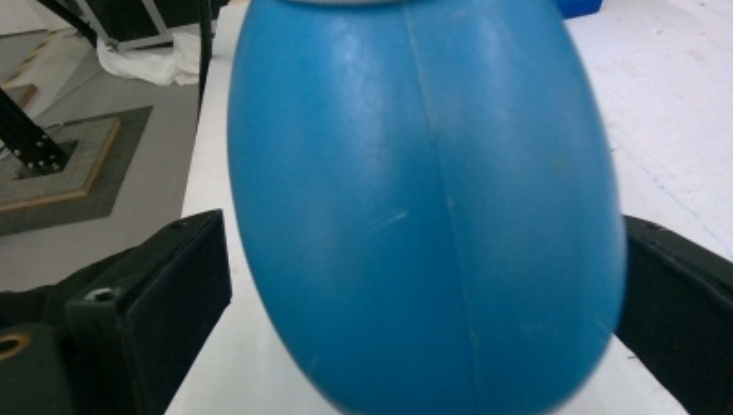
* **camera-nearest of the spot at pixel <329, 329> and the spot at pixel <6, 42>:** spot at pixel <329, 329>
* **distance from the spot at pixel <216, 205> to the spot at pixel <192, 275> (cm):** 20.8
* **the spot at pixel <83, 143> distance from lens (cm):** 151.0
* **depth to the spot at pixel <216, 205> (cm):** 27.3
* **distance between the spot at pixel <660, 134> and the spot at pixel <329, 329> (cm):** 30.1
